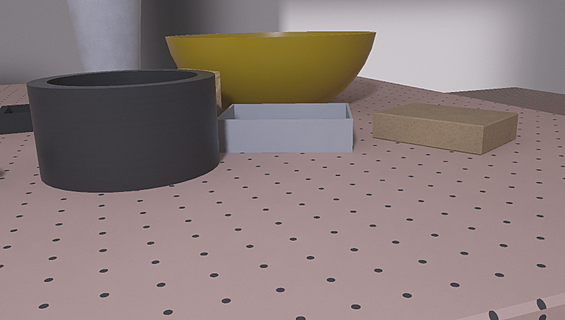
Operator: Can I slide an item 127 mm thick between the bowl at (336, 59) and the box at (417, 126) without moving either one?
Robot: No.
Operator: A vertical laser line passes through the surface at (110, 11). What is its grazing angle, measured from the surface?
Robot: Roughly 6 degrees.
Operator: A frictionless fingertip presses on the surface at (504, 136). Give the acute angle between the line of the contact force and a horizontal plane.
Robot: Roughly 0 degrees.
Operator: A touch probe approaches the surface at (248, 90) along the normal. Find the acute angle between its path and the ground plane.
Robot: Roughly 41 degrees.
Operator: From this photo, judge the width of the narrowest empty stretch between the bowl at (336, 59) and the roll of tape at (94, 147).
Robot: Roughly 64 mm.
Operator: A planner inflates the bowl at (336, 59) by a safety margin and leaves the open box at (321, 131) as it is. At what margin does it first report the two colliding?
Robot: Roughly 29 mm.
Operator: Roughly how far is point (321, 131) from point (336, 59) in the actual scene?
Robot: Roughly 105 mm.
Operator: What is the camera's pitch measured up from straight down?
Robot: Roughly 75 degrees.
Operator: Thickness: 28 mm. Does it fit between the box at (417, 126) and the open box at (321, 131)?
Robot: No.
